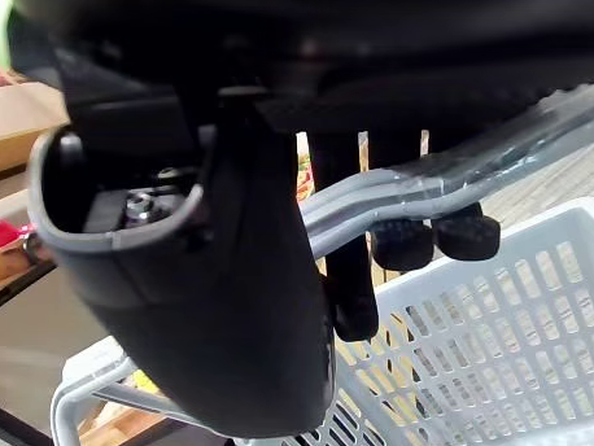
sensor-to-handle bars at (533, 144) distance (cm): 7.3
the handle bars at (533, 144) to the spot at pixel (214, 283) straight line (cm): 6.5
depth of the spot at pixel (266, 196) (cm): 6.6
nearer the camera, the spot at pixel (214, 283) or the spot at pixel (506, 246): spot at pixel (214, 283)
